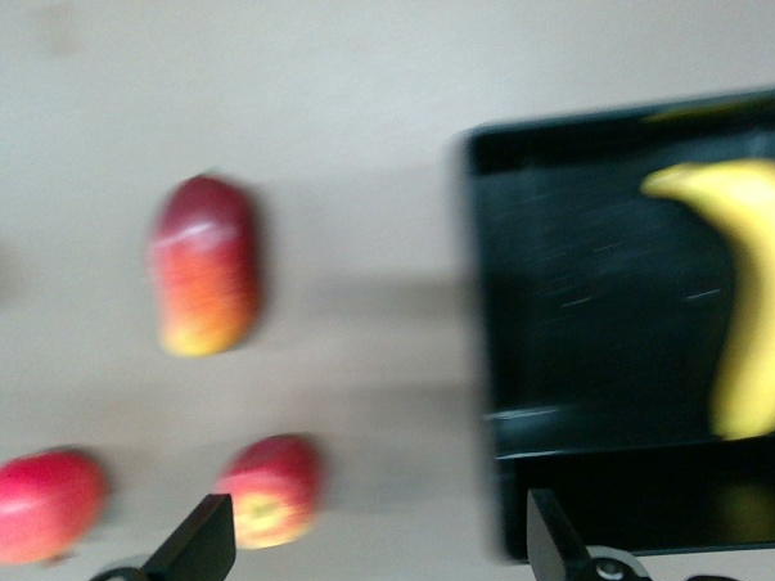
Nudging the apple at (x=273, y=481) sideways with fingers on its right side in the camera's view: toward the gripper or away from the gripper?
a. toward the gripper
b. away from the gripper
=> b.
With the camera held level facing south, which way from centre lies the banana, west or east?
a. west
b. east
=> a.
Which side of the banana, left or right in the camera view, faces away from the apple?
a. left
b. right
=> b.
If the robot collected items in top-down order as shown in the photo, which of the apple or the banana would be collected earlier?
a. the apple
b. the banana
=> b.
